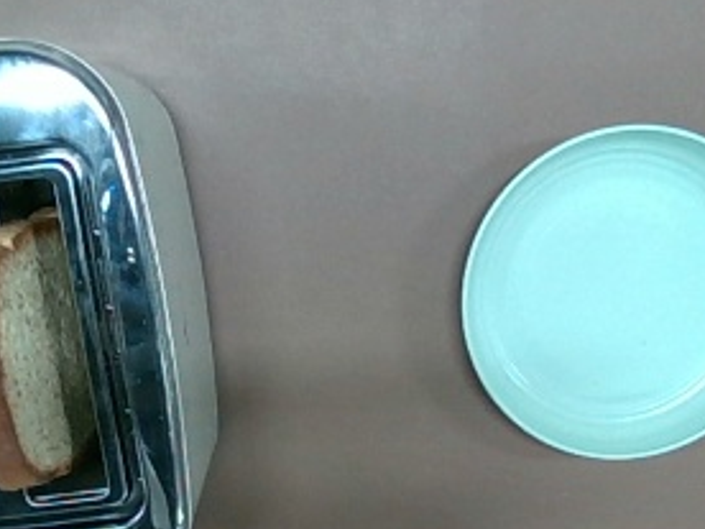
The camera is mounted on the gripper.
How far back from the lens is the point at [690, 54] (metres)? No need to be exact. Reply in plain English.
The camera sees the point at [690, 54] at a depth of 0.59 m.
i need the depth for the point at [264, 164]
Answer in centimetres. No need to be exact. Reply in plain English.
The distance between the lens and the point at [264, 164] is 59 cm.
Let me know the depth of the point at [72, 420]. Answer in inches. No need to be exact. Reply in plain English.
From the viewpoint of this photo, the point at [72, 420] is 17 in away.
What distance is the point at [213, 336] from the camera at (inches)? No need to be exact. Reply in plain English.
The estimated depth of the point at [213, 336] from the camera is 24 in.
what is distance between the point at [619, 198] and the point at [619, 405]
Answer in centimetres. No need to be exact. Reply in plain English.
Taking depth into account, the point at [619, 198] and the point at [619, 405] are 13 cm apart.
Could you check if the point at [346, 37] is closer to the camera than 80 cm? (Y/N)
Y
